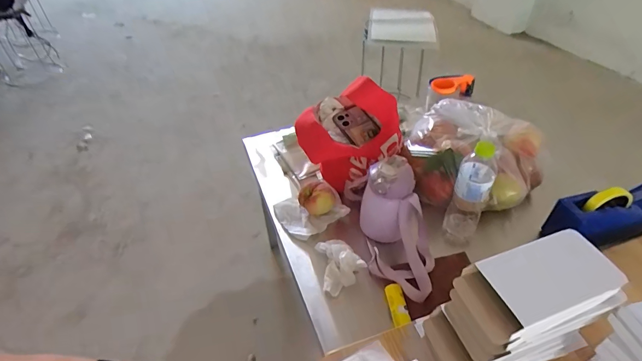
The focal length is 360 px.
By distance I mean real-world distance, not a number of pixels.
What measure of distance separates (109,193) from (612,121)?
2534 mm

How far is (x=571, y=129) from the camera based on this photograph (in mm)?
1917

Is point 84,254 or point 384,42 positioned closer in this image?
point 84,254

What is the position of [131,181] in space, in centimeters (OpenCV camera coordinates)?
(-94.9, 0.4, 182.6)

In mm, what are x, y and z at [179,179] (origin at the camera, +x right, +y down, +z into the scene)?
(-726, -4, 1873)

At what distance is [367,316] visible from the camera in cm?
78.4

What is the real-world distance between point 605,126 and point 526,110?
1.198ft

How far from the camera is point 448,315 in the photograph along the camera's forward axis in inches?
19.88

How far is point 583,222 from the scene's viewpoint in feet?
2.18

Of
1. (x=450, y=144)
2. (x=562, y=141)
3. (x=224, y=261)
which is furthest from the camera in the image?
(x=562, y=141)

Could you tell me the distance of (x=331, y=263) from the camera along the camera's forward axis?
728 millimetres

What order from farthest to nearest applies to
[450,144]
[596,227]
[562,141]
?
[562,141]
[450,144]
[596,227]

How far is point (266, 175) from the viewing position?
993mm

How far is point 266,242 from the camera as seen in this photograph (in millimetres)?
1431

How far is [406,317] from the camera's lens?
620 mm

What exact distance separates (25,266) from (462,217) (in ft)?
5.19

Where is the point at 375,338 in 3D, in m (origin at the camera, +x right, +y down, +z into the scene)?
(0.084, 0.246, 0.566)

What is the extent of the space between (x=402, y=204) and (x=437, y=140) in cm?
20.5

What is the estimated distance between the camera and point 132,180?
1.83 m

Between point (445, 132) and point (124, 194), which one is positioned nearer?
point (445, 132)

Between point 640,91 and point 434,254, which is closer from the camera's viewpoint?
point 434,254

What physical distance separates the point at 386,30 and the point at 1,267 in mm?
1924

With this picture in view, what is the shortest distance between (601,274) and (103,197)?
1.96 m
